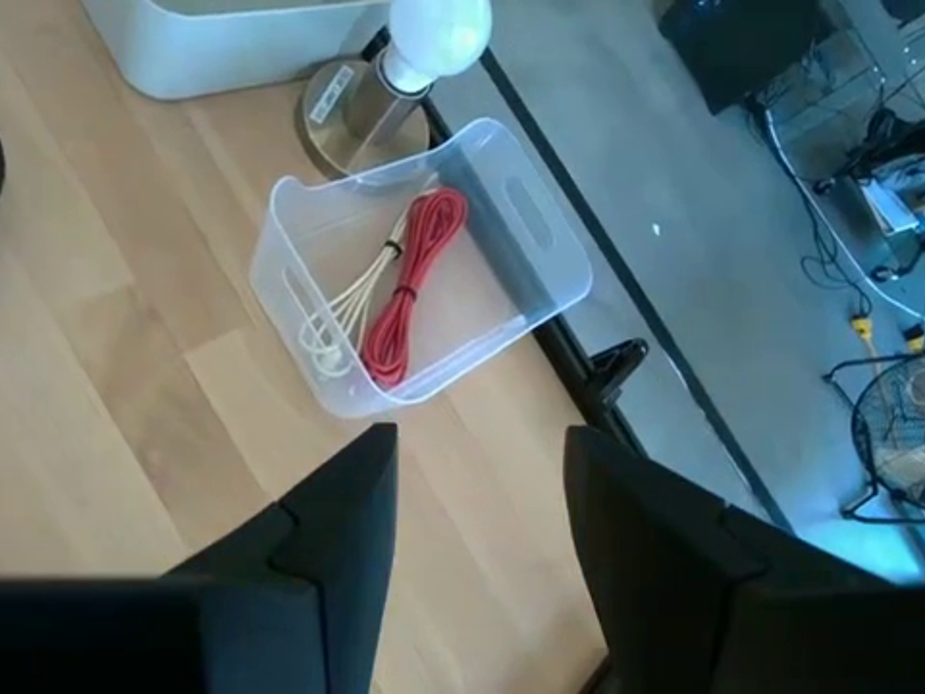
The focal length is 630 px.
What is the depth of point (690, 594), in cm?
6.7
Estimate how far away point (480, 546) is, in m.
0.407
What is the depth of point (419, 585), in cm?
37.8
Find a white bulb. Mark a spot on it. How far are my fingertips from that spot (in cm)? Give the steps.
Where the fingertips would meet: pixel (489, 452), depth: about 10.9 cm
White bulb: pixel (438, 27), depth: about 34.2 cm
Ahead = object depth - fingertip depth = 34.2 - 10.9 = 23.3 cm
Right of the fingertips: about -0.5 cm
Down from the fingertips: about -19.2 cm
Straight-line distance = sqrt(ahead^2 + right^2 + down^2) = sqrt(23.3^2 + (-0.5)^2 + (-19.2)^2) = 30.2 cm
